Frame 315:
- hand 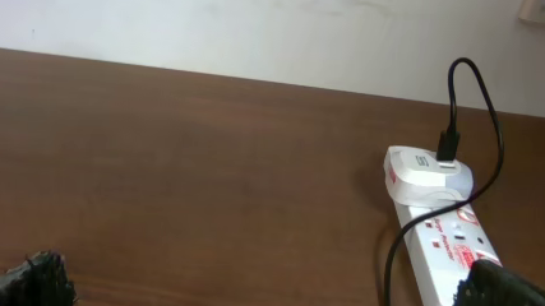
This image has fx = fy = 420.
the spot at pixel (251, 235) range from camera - 35 centimetres.
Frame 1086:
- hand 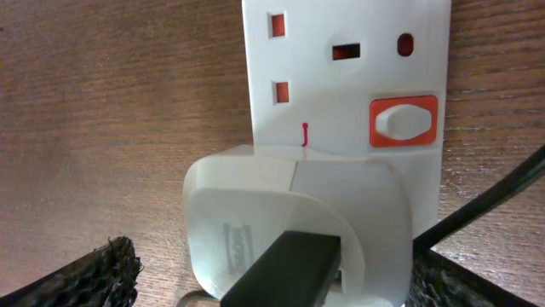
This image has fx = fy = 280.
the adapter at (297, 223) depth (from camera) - 7 centimetres.
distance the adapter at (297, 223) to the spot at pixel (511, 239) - 10 centimetres.
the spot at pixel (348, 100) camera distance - 9 centimetres.
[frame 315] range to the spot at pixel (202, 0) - 56 centimetres.
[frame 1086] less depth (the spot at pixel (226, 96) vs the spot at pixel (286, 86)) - The spot at pixel (286, 86).
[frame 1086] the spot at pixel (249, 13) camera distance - 10 centimetres.
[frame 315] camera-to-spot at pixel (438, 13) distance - 56 centimetres.
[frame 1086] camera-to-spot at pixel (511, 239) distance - 11 centimetres.
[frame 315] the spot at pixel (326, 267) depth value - 33 centimetres.
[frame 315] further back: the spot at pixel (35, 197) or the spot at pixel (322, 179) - The spot at pixel (322, 179).
